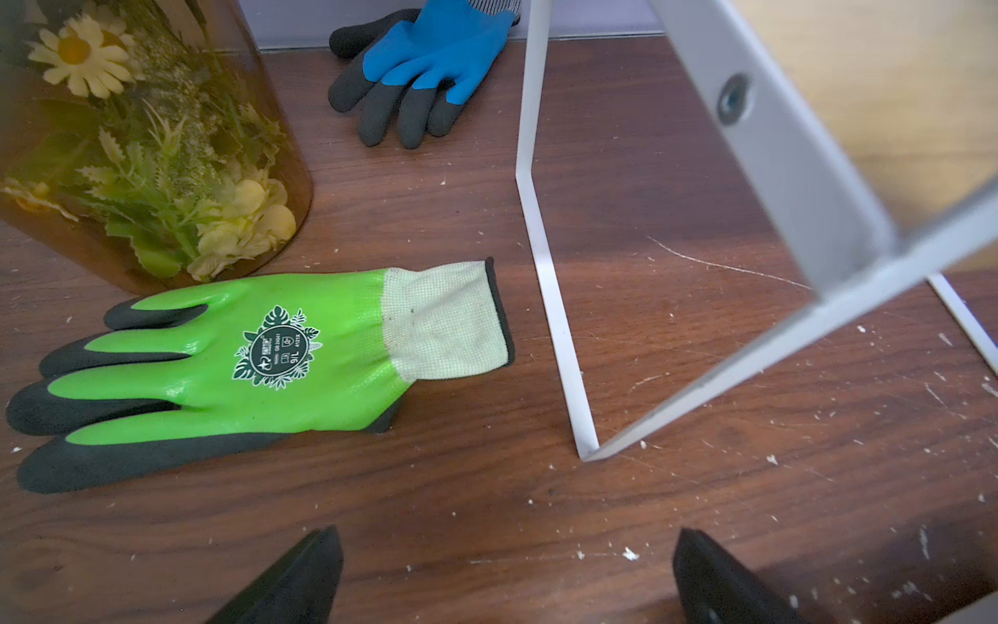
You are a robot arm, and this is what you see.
The lateral move that lines the hand up with the green glove at (x=226, y=367) is one hundred forty millimetres to the left.
Projected onto the approach axis, the distance from the fingertips to the green glove at (x=226, y=367) comes to ninety-two millimetres.
